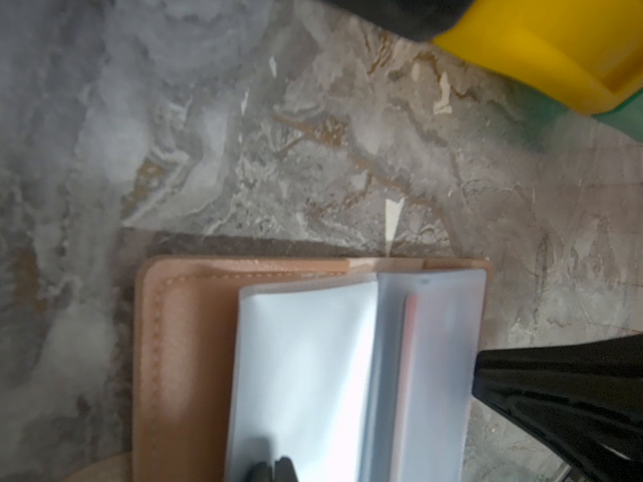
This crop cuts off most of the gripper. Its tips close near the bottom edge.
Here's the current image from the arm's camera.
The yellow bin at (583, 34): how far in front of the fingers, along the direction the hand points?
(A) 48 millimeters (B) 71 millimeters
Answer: A
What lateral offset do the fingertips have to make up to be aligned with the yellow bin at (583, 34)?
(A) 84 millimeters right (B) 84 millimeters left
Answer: A
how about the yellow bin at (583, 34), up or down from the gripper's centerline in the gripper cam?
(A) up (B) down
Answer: A
